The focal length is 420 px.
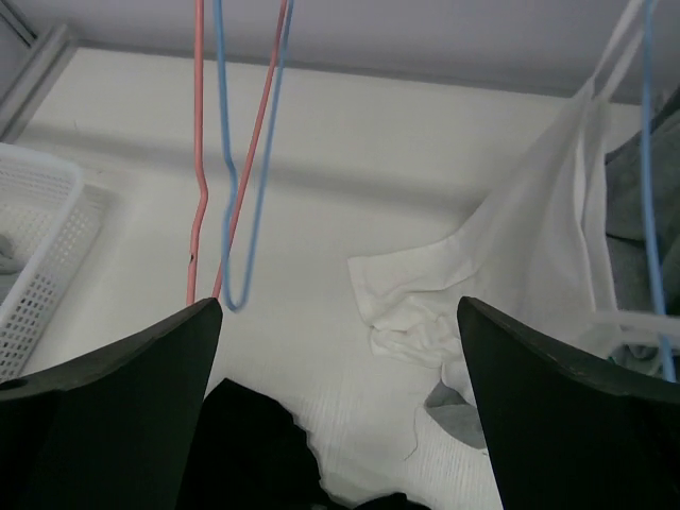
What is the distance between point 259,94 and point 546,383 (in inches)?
27.54

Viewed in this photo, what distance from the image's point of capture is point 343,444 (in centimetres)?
46.5

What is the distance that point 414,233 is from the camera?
1.845 ft

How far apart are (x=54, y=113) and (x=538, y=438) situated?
34.63 inches

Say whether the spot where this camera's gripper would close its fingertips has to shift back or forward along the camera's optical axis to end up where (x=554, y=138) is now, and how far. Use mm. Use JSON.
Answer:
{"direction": "forward", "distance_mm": 226}

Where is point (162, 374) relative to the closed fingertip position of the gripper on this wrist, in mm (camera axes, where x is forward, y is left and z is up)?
(-45, 44, -11)

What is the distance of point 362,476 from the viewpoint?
0.450m

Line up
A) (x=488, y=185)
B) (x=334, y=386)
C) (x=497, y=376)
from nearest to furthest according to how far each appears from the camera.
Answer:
(x=497, y=376)
(x=334, y=386)
(x=488, y=185)

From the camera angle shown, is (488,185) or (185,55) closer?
(488,185)

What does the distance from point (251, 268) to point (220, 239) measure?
2.73 inches

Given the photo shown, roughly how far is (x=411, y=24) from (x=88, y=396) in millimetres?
674

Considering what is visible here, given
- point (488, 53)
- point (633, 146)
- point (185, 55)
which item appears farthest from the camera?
point (185, 55)

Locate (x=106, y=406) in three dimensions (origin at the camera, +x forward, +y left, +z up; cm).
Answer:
(8.0, 4.6, -2.9)

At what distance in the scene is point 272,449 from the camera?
1.484ft

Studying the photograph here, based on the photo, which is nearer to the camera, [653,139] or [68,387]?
[68,387]

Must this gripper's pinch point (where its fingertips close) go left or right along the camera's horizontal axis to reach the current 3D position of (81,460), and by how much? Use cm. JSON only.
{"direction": "left", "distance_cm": 4.5}

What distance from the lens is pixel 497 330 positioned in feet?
0.378

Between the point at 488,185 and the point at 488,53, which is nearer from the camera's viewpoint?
the point at 488,185

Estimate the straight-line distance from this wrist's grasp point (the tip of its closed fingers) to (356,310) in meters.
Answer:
0.380

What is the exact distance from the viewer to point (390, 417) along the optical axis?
47.2cm

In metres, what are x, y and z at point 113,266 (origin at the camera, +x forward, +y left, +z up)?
(0.583, 0.323, -0.008)

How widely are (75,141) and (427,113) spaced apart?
22.81 inches

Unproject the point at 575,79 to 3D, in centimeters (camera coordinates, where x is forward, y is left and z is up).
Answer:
(62.7, -35.8, 27.7)

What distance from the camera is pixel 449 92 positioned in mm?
657

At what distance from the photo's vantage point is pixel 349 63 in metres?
0.700

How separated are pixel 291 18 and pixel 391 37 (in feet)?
0.526

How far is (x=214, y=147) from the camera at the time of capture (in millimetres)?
653
